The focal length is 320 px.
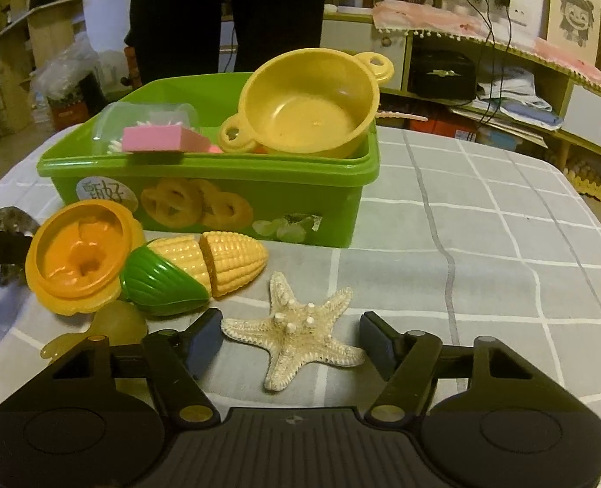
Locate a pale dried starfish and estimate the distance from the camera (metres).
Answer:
[295, 340], 0.149 metres

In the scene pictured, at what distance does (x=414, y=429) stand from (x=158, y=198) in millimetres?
190

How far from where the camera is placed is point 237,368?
0.14m

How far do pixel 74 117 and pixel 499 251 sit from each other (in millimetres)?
1358

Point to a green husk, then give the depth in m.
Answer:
[162,284], 0.145 m

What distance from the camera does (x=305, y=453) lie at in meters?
0.05

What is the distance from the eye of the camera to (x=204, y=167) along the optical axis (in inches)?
6.36

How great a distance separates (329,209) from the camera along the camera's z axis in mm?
178

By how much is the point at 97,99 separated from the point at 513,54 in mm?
1496

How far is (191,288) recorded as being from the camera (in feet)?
0.49

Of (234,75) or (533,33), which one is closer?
(234,75)

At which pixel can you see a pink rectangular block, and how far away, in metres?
(155, 137), 0.154 metres

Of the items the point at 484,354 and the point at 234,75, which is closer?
the point at 484,354

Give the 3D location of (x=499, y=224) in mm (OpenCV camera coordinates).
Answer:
(160, -15, 226)

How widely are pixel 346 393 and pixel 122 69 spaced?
1712 mm

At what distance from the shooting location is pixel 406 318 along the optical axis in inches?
6.53

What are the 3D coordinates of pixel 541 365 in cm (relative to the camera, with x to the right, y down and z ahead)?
(13.7, 6.9, 13.7)

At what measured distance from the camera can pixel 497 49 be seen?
679 millimetres

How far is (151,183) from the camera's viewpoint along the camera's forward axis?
0.598 feet

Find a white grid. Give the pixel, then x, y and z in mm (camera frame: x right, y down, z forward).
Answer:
[490,219], at (155, -20, 232)
